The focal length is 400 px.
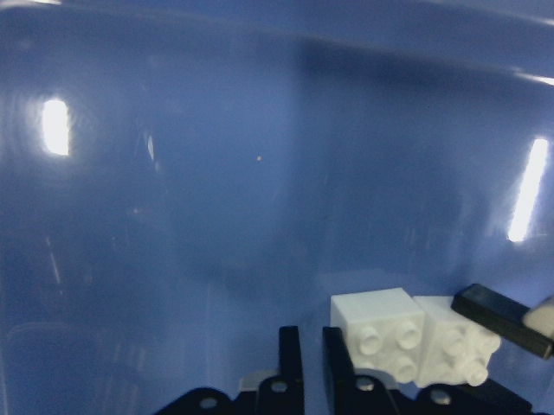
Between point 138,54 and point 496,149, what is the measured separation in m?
0.137

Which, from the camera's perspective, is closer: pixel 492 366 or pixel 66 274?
pixel 66 274

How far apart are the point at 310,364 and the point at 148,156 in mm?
111

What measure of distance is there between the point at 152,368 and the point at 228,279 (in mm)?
48

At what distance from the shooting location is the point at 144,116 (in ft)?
0.427

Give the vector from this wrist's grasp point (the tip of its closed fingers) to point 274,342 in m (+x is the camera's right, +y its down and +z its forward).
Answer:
(-0.014, -0.002, 0.007)

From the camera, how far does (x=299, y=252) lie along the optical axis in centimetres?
15.7

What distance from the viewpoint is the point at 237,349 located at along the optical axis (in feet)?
0.542

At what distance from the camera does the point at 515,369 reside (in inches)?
7.98

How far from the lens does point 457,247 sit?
0.172 meters

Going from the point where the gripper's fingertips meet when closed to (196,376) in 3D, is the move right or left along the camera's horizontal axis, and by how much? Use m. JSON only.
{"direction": "left", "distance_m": 0.046}

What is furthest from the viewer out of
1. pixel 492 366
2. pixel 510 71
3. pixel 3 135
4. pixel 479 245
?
pixel 492 366

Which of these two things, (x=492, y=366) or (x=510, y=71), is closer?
(x=510, y=71)

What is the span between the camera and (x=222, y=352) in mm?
164

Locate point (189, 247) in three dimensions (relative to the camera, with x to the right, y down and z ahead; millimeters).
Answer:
(-33, 14, 147)

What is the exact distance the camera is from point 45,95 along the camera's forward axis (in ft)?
0.402

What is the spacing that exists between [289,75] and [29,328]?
0.129 meters

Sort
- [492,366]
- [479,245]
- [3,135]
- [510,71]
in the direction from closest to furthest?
[3,135]
[510,71]
[479,245]
[492,366]

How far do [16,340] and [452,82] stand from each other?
0.606ft

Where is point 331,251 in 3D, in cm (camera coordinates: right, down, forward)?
(2.1, 1.7, 16.0)

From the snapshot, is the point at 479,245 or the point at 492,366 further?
the point at 492,366

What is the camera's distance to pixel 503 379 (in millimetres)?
203

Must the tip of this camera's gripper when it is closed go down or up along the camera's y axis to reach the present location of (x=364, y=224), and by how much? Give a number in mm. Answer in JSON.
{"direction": "up", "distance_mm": 51}

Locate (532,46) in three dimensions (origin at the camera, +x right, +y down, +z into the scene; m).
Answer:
(0.088, -0.057, 0.139)

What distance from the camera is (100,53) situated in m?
0.122

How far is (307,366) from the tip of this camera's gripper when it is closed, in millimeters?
19

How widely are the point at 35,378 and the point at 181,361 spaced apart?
5.4 cm
